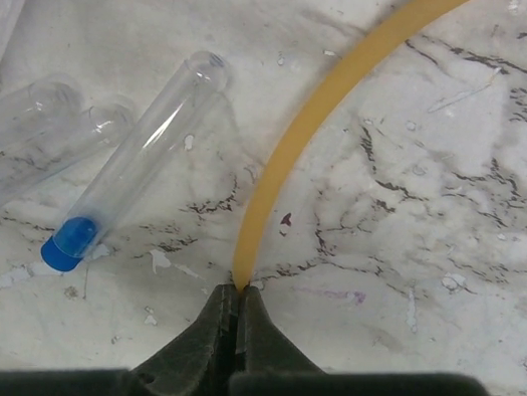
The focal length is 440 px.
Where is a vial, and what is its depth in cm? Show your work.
Position in the image: (30, 162)
Opposite edges: (5, 152), (25, 191)
Size in the image = sqrt((25 - 5)^2 + (191 - 152)^2) = 44 px
Actual size ≈ 1.3 cm
Distance = focal length * actual size / size in the image = 440 * 1.3 / 44 = 13.0 cm
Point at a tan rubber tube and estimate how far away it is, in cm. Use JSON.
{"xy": [385, 43], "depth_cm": 11.4}
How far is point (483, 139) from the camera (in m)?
0.12
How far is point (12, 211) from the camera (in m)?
0.15
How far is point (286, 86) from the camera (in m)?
0.12
